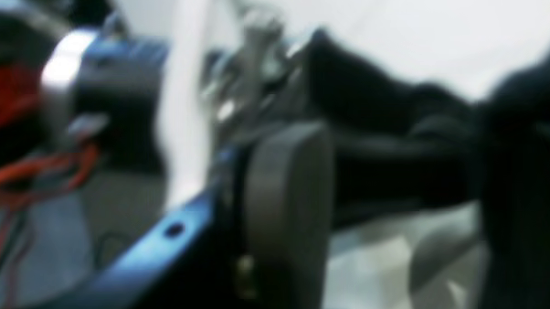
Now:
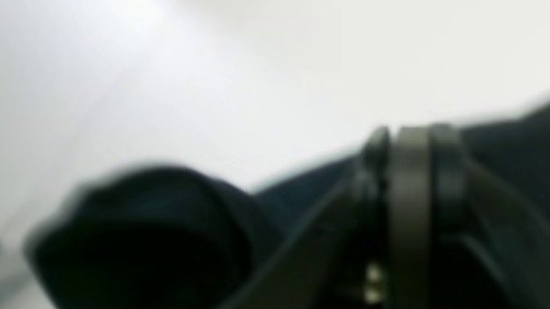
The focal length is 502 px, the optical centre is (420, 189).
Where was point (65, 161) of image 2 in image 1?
[375, 8]
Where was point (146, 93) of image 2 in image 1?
out of view
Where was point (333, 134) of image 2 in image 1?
out of view
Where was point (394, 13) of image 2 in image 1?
out of view
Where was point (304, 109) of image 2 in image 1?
out of view
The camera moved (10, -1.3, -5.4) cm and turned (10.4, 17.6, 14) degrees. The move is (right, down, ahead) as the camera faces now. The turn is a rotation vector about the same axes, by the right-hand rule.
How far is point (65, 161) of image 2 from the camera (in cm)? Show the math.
Match in image 1: (375, 8)
Lens distortion: small
Without the rotation = (375, 8) rotated by (-10.4, -17.6, -14) degrees = (182, 130)
Parallax in x = 182 − 65 = 117 px
Pixels from centre = 182 − 420 = -238 px
Depth = (focal length × move right − pixels from centre × move ahead) ÷ parallax = (502 × 10 − (-238) × (-5.4)) ÷ 117 = (5020 − 1285.2) ÷ 117 = 3734.8 ÷ 117 = 31.9 cm
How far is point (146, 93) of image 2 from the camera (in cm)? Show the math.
Match in image 1: out of view, so can't triangulate
Depth ≈ 31.1 cm
